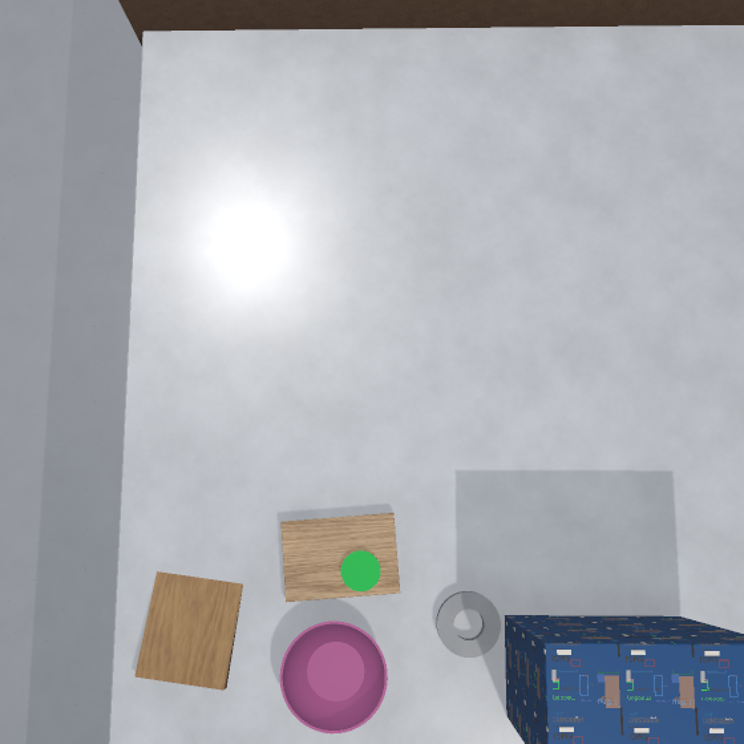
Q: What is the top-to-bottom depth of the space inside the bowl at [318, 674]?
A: 3.8 cm
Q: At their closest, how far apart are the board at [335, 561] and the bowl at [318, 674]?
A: 2.7 cm
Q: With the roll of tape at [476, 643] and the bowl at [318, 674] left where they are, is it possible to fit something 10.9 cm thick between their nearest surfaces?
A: no
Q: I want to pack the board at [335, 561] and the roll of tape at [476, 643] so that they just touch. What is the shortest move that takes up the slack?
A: 4.5 cm
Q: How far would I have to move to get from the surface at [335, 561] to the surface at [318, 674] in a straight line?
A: 12.0 cm
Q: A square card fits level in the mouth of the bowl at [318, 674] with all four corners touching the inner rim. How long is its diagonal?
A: 10.4 cm
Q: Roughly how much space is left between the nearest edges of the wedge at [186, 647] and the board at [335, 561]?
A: 4.7 cm
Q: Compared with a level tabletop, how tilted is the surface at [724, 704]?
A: 0°
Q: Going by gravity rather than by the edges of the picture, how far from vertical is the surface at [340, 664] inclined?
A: 90°
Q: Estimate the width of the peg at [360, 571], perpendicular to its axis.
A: 4.2 cm
